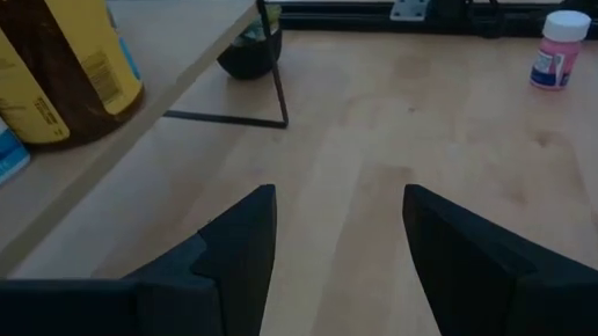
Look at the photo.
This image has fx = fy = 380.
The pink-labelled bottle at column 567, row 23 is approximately 37 mm in width.
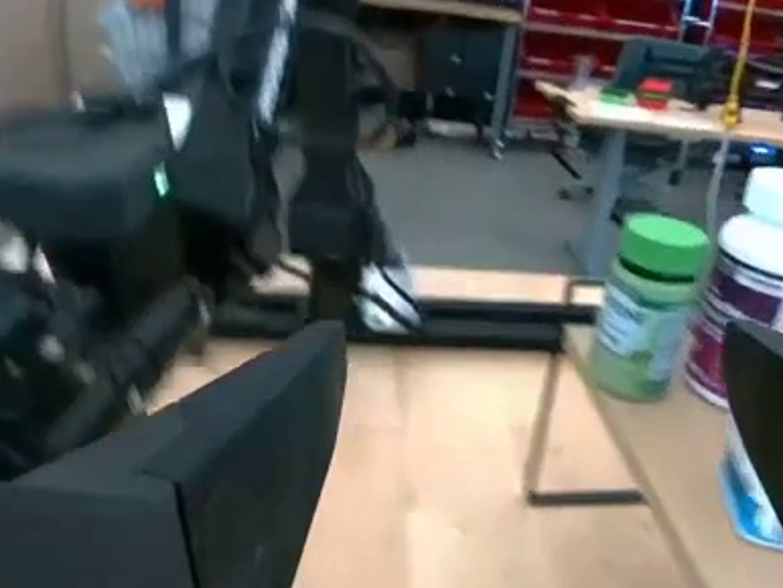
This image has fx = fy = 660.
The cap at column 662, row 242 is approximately 47 mm in width.
